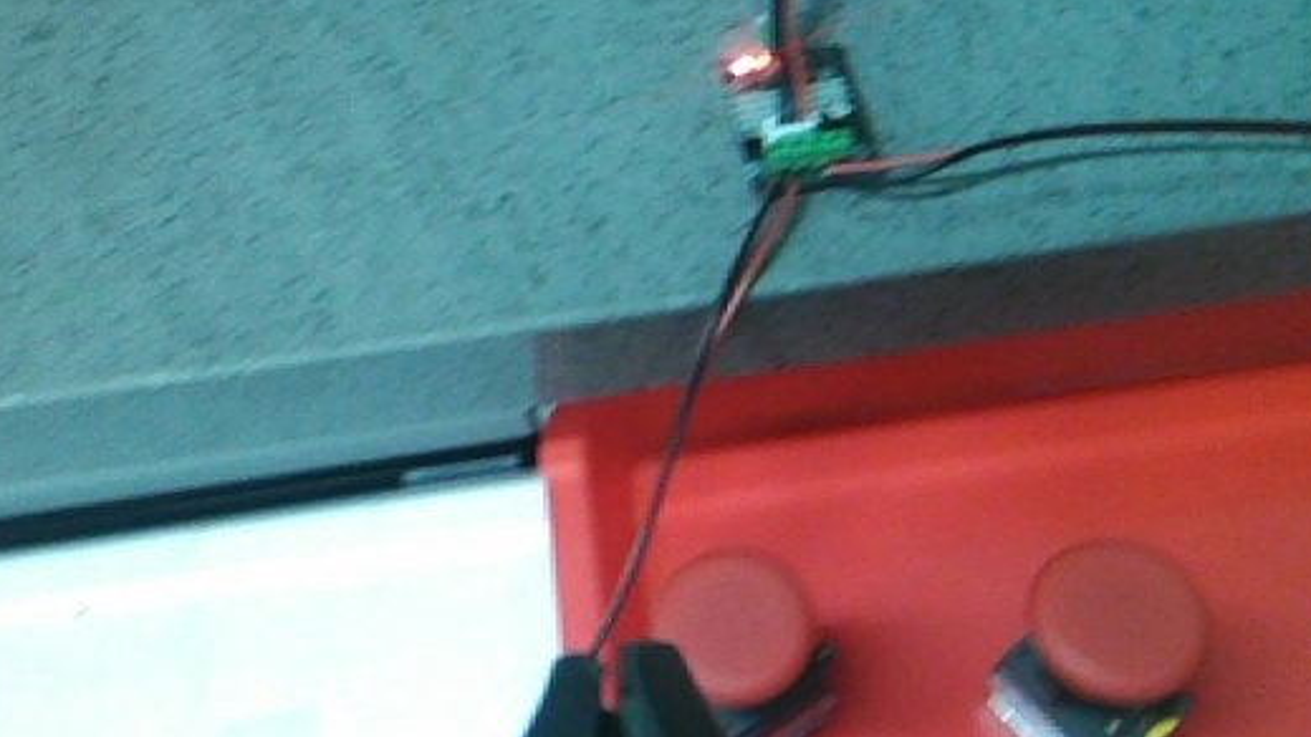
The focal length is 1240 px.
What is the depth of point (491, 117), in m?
0.357
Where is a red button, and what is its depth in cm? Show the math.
Location: (1120, 624)
Edges: (1110, 703), (1125, 544)
Span in pixels = sqrt((1125 - 1110)**2 + (703 - 544)**2) = 160 px
True span ~ 3.6 cm
Distance = focal length * true span / span in pixels = 1240 * 3.6 / 160 = 27.9 cm
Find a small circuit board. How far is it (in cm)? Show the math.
Location: (784, 147)
Edges: (736, 128), (854, 89)
Span in pixels = sqrt((854 - 736)**2 + (128 - 89)**2) = 124 px
True span ~ 3.3 cm
Distance = focal length * true span / span in pixels = 1240 * 3.3 / 124 = 33.0 cm
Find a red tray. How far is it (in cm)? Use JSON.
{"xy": [1279, 475], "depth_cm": 36.6}
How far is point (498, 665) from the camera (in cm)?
37.4
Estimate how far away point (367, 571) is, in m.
0.397
